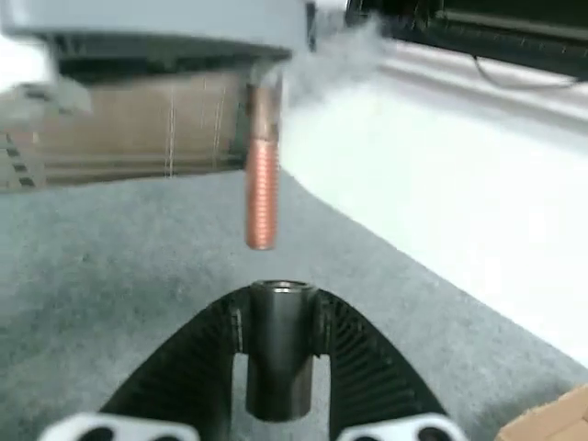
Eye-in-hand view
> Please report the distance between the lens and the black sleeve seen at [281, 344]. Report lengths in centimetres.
11.5 cm
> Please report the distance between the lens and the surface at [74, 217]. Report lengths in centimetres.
52.5 cm
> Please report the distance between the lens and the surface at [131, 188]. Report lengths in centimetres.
62.2 cm
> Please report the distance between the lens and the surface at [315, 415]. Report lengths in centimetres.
32.6 cm
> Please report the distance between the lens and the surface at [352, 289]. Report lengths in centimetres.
48.7 cm
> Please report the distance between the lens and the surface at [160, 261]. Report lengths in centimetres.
47.2 cm
